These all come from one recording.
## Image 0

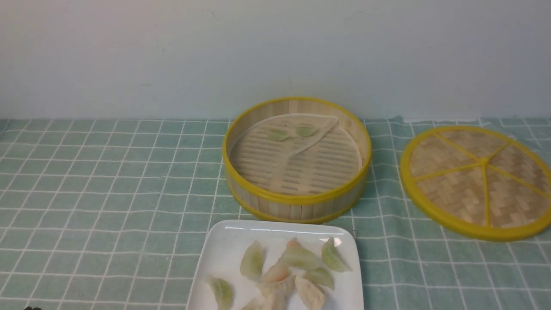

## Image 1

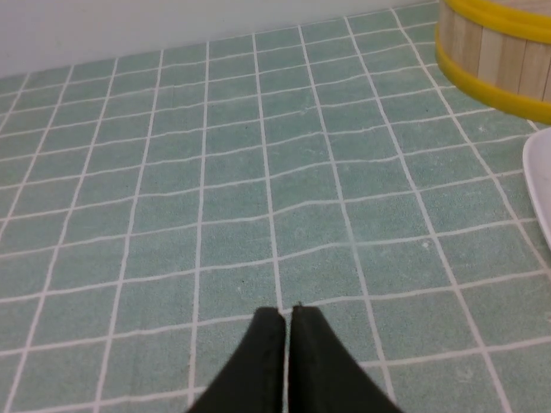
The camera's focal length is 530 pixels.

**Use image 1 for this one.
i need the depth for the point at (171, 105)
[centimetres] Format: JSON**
{"answer_cm": 47.2}

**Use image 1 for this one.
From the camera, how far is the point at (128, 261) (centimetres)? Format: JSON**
{"answer_cm": 33.3}

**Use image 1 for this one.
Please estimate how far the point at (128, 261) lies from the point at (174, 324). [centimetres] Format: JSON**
{"answer_cm": 6.3}

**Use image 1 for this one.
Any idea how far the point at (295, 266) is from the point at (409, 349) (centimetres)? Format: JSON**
{"answer_cm": 8.0}

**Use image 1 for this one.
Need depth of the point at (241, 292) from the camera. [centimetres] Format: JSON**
{"answer_cm": 30.2}

